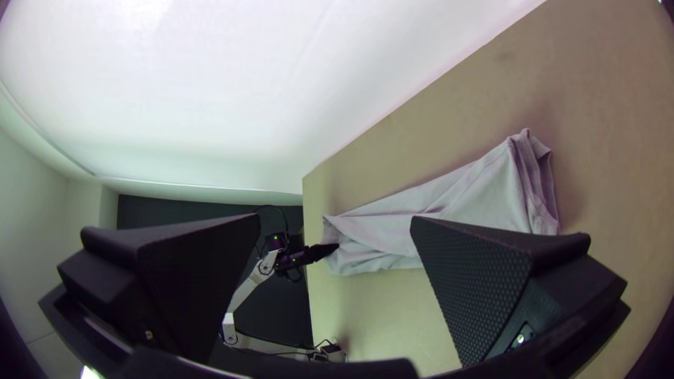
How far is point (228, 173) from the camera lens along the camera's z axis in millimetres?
993

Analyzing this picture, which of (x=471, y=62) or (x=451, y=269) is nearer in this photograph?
(x=451, y=269)

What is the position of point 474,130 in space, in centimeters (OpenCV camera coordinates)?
(21.0, -4.5, 31.9)

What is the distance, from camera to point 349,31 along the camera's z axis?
13.08 inches

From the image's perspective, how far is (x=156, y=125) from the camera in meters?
0.537

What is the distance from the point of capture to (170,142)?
25.32 inches

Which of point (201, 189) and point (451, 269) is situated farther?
point (201, 189)

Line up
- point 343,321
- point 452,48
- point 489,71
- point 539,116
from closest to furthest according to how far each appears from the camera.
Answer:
point 539,116, point 489,71, point 452,48, point 343,321

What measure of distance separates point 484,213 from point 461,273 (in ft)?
0.943

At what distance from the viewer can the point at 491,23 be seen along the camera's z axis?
273 millimetres

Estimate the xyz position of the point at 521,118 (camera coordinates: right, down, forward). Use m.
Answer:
(0.246, -0.054, 0.247)

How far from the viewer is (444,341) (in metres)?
0.300

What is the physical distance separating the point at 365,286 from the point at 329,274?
217 millimetres

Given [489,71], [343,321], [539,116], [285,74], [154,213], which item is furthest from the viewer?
[154,213]

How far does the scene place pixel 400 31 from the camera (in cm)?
32.8

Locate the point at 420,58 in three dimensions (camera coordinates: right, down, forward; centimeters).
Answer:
(15.0, -18.0, 38.3)

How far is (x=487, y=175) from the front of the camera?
0.961ft

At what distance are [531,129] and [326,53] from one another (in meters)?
0.332

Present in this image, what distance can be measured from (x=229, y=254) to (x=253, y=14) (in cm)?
32.3

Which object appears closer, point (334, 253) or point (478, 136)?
point (478, 136)

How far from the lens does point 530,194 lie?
0.738 ft

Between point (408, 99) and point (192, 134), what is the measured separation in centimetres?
58.7

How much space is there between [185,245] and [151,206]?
201.8 cm
